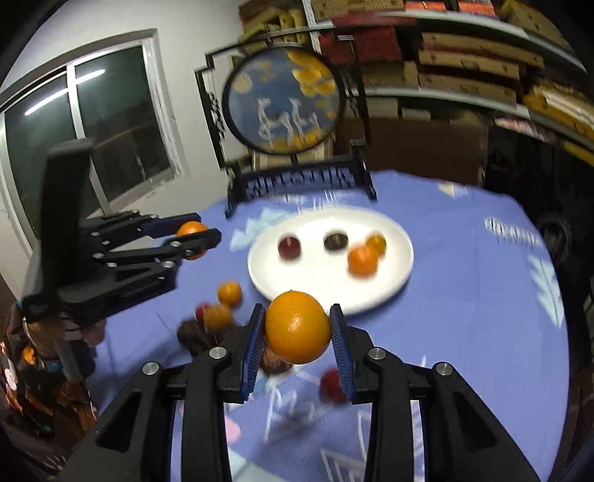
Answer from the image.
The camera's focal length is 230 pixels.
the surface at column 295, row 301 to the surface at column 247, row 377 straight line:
50 mm
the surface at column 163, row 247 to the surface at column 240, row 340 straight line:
102 mm
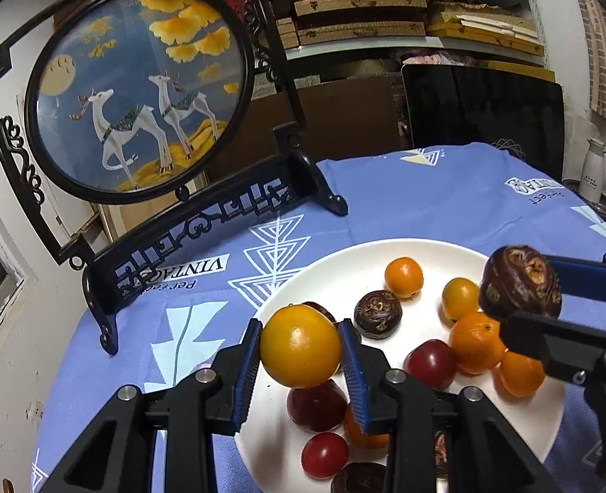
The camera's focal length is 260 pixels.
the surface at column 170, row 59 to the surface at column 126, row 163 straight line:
139 mm
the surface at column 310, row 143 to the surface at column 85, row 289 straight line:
960 mm
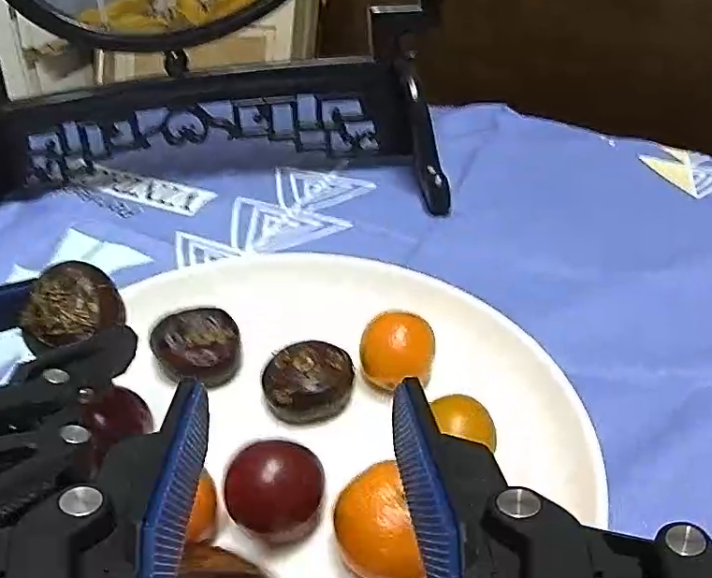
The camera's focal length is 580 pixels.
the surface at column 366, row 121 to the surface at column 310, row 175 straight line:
64 mm
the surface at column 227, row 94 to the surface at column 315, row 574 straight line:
347 mm
